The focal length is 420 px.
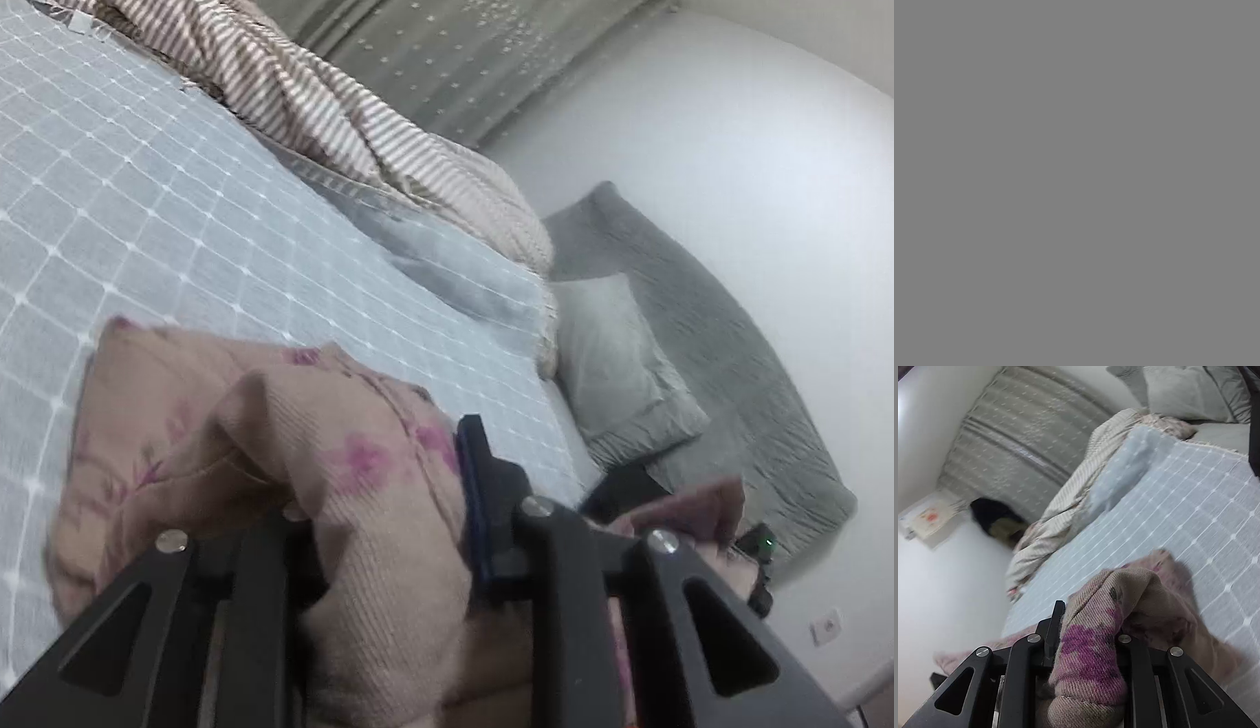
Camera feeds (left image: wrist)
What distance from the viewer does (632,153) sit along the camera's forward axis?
5.966ft

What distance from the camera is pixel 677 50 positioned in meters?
1.78

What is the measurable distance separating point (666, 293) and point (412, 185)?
1059mm

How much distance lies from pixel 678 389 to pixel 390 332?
0.92m

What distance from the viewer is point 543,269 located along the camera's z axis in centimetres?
127.8

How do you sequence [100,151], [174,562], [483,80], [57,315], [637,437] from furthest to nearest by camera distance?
[483,80] > [637,437] > [100,151] > [57,315] > [174,562]

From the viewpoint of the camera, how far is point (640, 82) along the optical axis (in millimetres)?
1899

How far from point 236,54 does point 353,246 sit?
47.9 centimetres

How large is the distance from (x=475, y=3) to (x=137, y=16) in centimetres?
193.0

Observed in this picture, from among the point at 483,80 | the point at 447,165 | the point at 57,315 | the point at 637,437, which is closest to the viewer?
the point at 57,315

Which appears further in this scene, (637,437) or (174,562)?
(637,437)

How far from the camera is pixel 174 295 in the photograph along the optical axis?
362mm

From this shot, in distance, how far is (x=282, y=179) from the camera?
69.7 centimetres

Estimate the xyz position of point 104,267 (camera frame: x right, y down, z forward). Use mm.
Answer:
(-322, -83, 296)

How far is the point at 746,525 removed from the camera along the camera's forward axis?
0.93 m

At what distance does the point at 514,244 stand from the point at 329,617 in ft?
3.81

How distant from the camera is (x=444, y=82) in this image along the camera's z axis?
199.4 cm

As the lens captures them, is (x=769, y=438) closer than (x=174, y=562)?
No

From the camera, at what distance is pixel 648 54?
6.295 ft

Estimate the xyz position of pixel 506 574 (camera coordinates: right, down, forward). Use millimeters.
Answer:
(12, 40, 74)

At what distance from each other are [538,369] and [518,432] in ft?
1.16

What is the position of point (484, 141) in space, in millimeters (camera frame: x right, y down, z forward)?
(246, -1334, 2324)

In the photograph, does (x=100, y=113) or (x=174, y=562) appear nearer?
(x=174, y=562)
